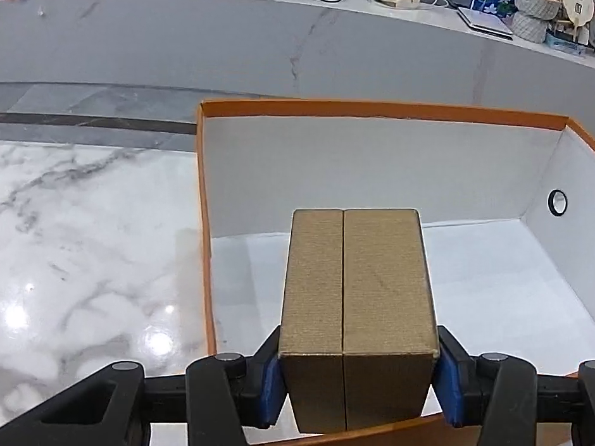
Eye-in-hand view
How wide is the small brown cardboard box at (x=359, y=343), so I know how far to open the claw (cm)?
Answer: roughly 4.0 centimetres
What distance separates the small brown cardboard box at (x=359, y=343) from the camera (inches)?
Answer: 4.6 inches.
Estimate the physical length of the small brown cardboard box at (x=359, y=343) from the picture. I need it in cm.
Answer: close to 6.9 centimetres
